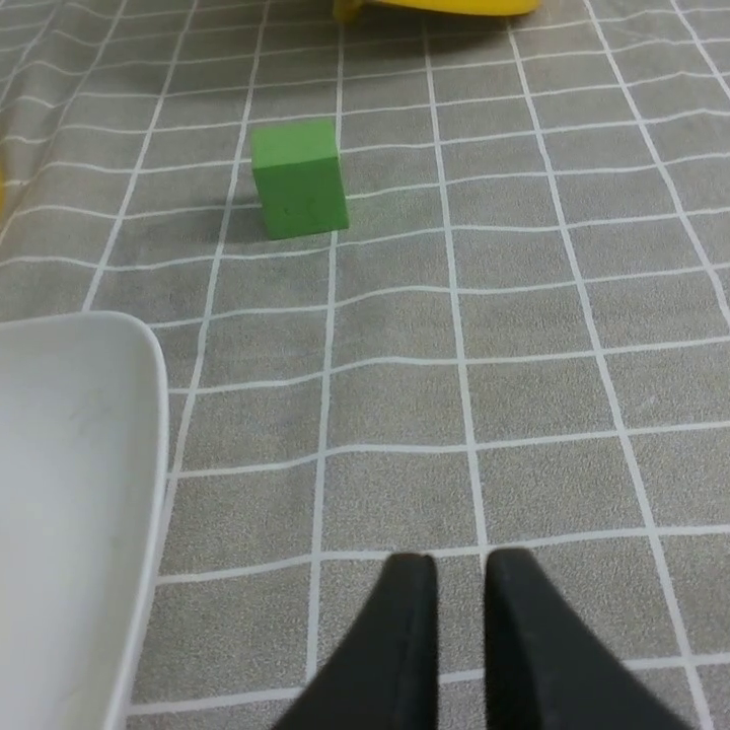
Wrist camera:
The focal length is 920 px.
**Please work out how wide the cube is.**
1.4 inches

